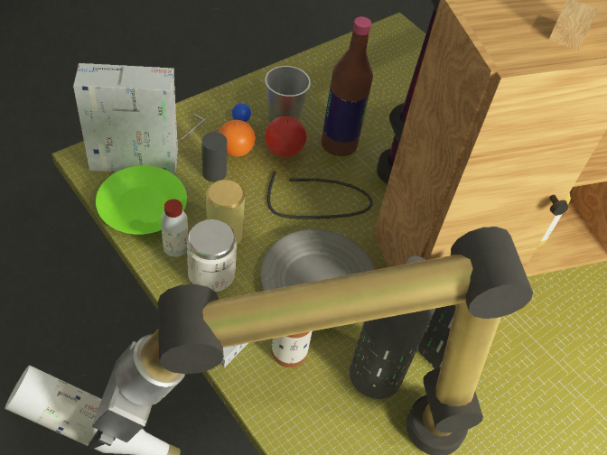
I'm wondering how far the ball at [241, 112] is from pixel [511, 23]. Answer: 0.68 m
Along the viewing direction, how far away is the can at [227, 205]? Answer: 1.24 m
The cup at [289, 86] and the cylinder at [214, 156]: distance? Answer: 0.27 m
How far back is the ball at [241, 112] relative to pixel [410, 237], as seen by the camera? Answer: 0.28 m
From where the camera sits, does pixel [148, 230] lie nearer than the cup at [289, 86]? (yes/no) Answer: Yes
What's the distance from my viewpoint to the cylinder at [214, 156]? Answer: 1.38 m
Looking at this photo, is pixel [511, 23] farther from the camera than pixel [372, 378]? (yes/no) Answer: No
